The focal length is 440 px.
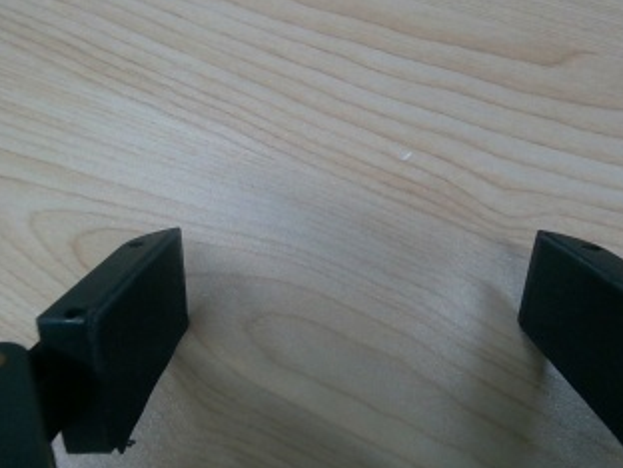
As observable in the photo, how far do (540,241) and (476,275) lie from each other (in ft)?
0.081

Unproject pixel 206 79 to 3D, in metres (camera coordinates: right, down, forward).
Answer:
(-0.034, -0.050, 0.140)

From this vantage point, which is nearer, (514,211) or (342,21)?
(514,211)

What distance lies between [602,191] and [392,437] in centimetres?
8.9

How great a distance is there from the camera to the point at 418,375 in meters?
0.099

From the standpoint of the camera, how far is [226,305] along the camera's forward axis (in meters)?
0.106

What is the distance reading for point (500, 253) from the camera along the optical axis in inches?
4.42

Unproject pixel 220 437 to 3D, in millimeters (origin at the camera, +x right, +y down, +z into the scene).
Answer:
(-20, 44, 94)

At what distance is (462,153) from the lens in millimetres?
127

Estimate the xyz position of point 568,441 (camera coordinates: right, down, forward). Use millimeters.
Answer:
(56, 45, 93)

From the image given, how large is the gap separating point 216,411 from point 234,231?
4.4 cm

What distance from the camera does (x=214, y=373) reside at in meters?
0.100

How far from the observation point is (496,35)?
5.88 inches

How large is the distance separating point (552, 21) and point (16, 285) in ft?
0.614

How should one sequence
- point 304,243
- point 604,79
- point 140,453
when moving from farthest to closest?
1. point 604,79
2. point 304,243
3. point 140,453

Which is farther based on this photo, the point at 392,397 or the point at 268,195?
the point at 268,195

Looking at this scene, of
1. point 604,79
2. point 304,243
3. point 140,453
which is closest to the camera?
point 140,453

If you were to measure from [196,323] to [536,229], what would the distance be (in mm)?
91

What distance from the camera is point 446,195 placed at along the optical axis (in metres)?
0.120

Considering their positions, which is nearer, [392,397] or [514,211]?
[392,397]

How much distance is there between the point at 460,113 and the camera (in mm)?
133

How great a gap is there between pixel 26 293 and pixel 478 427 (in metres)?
0.111

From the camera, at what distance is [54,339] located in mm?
61
